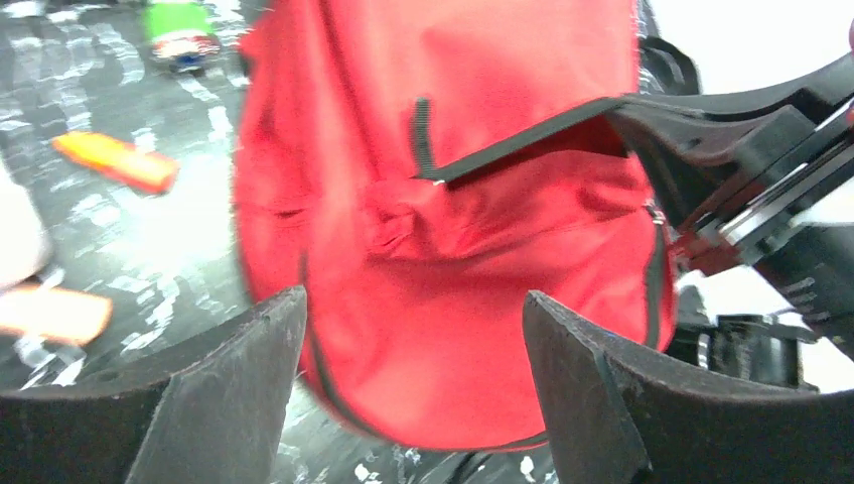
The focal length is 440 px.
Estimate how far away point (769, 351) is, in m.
0.38
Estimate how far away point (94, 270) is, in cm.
26.3
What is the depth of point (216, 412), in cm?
8.3
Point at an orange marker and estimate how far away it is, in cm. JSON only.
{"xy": [115, 162], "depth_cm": 26.5}
